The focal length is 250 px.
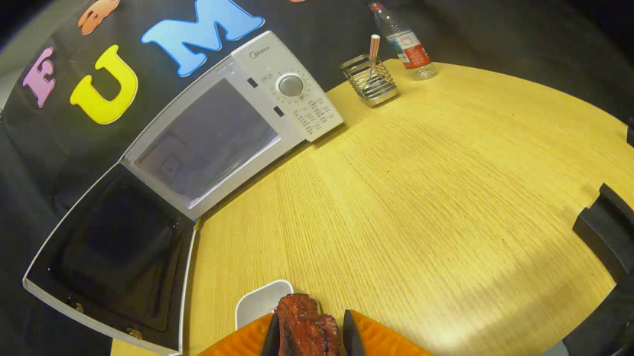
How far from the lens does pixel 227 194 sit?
478mm

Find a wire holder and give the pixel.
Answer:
(371,79)

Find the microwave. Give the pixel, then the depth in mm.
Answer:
(241, 124), 415 mm

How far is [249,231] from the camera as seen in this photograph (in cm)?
34.8

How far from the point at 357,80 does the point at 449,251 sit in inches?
14.97

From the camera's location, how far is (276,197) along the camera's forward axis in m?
0.380

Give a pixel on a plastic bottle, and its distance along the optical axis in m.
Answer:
(403, 41), 0.387 m

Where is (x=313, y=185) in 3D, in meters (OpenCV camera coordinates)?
(-0.004, 0.011, 0.351)

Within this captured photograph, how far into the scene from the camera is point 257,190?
0.436 m

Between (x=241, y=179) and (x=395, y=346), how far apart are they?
1.422ft

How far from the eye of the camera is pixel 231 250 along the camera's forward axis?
0.338 meters

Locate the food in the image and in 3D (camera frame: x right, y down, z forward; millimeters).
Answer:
(307, 345), at (-4, 102, 106)

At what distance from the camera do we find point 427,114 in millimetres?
336

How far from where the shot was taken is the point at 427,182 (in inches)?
9.39

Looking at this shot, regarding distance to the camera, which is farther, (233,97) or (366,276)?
(233,97)

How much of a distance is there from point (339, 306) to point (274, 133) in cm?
34.3

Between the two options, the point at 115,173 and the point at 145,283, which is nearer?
the point at 145,283

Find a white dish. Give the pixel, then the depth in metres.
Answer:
[264,299], 0.189 metres

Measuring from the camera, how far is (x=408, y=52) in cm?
40.3

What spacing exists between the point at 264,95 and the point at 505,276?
1.306 ft

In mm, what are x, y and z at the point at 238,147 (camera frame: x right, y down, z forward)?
(-143, -69, 444)

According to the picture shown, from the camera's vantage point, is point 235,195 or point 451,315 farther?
point 235,195
